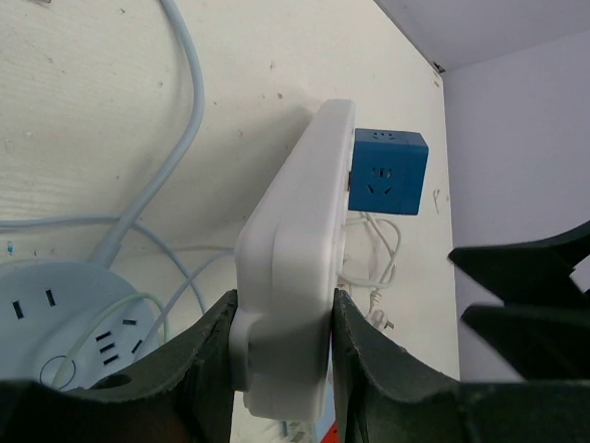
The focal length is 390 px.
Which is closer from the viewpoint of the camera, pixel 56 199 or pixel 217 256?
pixel 56 199

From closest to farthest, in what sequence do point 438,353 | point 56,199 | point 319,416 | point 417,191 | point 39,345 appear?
point 319,416
point 39,345
point 56,199
point 417,191
point 438,353

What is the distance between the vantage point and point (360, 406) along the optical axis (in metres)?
0.072

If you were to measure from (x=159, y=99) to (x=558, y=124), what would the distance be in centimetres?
75.4

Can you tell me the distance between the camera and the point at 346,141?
0.234 meters

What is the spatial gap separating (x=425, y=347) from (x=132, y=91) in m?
0.550

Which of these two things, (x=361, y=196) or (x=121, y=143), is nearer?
(x=121, y=143)

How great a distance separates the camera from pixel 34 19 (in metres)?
0.206

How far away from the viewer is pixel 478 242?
794mm

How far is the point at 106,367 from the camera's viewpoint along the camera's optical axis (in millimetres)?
189

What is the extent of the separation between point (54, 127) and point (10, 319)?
10.1 cm

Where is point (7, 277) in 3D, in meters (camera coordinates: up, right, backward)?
(-0.023, -0.118, -0.163)

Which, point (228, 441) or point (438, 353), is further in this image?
point (438, 353)

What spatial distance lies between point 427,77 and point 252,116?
51.6 cm

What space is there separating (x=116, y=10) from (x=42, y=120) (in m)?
0.087

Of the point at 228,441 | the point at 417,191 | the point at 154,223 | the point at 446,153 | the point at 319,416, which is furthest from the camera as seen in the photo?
the point at 446,153

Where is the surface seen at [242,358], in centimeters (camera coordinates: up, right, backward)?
(-4.2, -1.6, -12.0)

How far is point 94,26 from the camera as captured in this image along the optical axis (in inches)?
9.08

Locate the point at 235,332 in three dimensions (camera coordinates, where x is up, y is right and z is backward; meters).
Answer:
(-0.034, -0.018, -0.119)

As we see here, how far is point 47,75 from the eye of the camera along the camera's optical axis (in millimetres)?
208

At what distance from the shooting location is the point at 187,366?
0.081 meters

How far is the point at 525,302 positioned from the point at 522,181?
532 mm

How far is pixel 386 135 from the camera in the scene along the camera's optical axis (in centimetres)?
33.3
